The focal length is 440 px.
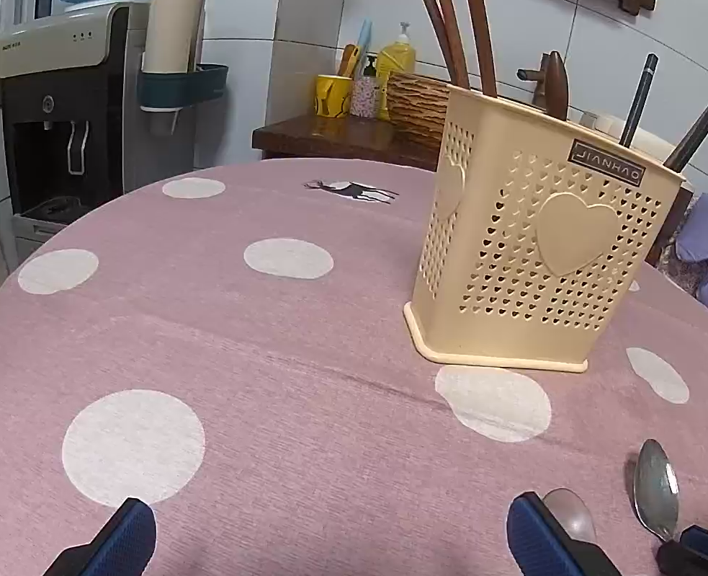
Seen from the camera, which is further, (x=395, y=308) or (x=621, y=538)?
(x=395, y=308)

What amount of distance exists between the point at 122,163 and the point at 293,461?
0.690m

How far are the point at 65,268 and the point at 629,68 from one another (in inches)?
50.33

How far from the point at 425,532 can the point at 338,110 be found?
1018 mm

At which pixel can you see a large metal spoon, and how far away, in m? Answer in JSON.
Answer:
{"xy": [655, 492], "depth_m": 0.174}

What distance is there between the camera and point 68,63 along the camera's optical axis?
551 millimetres

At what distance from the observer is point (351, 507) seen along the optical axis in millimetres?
166

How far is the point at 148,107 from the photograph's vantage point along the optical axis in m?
0.639

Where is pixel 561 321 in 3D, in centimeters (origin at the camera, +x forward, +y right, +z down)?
(25.6, 13.0, 1.6)

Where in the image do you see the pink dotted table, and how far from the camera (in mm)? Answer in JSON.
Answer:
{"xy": [258, 358], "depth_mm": 237}

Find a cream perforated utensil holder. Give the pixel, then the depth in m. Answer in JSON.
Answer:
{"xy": [531, 250], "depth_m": 0.227}

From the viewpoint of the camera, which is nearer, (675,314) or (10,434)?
(10,434)

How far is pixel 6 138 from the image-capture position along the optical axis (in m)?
0.651

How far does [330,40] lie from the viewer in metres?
1.030

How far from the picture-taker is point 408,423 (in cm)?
21.3

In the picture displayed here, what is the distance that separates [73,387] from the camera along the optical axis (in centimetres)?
19.4

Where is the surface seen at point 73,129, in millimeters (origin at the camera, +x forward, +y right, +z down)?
(643, -486, -311)

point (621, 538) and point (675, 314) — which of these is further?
point (675, 314)

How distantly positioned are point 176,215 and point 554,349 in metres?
0.342

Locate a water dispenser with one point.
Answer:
[63,127]

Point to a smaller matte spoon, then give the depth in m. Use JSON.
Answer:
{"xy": [571, 513], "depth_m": 0.161}

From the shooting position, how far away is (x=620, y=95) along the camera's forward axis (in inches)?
37.44
